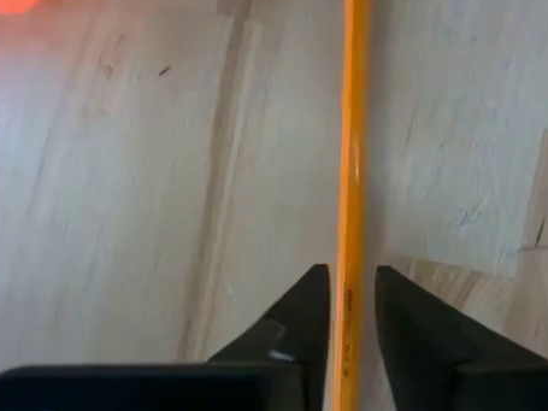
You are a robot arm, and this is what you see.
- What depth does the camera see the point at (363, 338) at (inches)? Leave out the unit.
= 4.6
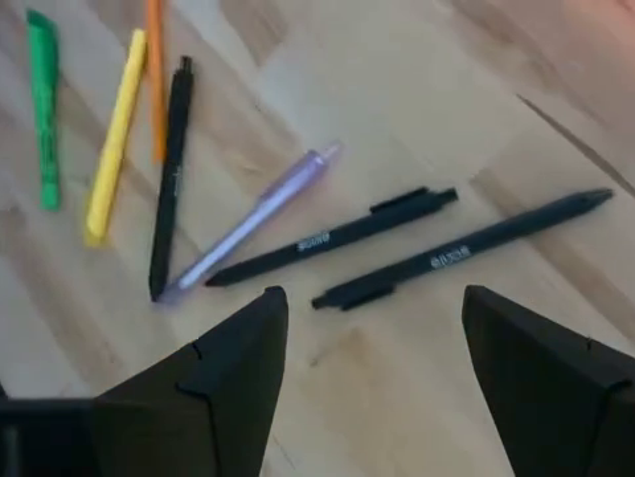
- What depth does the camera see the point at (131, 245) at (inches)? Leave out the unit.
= 10.9
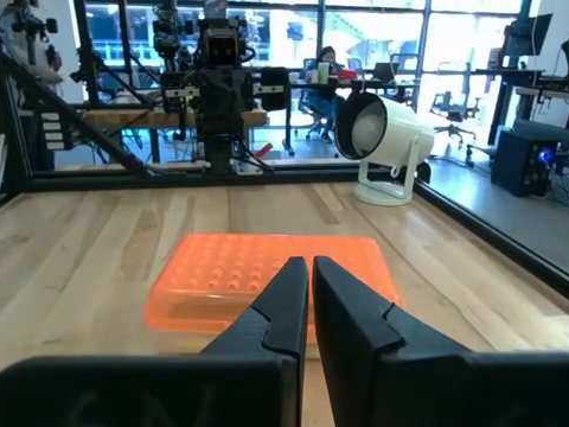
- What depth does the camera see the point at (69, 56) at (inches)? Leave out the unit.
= 81.9
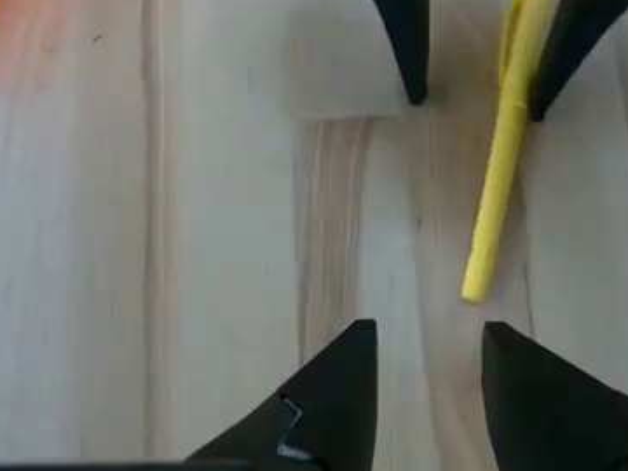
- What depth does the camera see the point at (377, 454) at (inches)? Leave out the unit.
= 8.1
